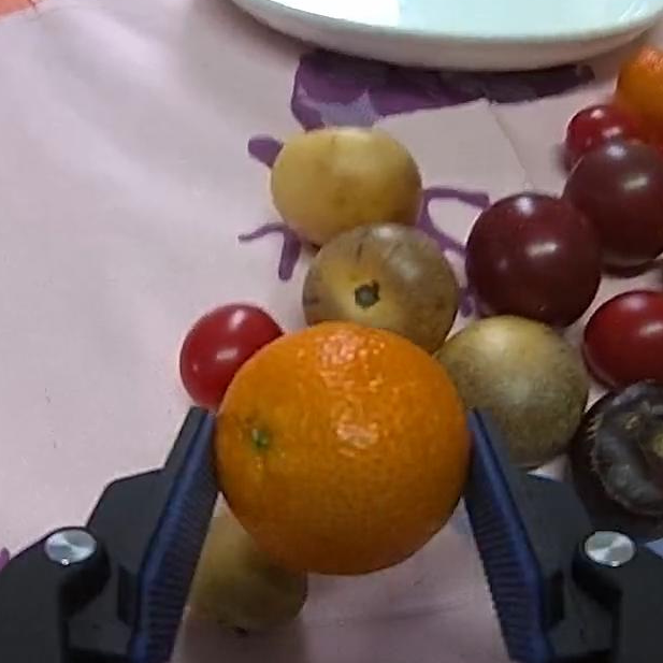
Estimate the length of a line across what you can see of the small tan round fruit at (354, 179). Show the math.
Actual span ≈ 4.2 cm
Opposite edges: (272, 198), (415, 165)
Apparent span = sqrt((415 - 272)^2 + (198 - 165)^2) = 147 px
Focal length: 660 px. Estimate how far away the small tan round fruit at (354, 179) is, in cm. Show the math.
Distance = focal length * actual span / apparent span = 660 * 4.2 / 147 = 18.9 cm
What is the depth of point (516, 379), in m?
0.150
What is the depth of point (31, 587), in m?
0.064
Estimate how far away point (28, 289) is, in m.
0.198
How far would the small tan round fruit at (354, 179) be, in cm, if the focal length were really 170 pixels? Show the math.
Distance = focal length * actual span / apparent span = 170 * 4.2 / 147 = 4.9 cm
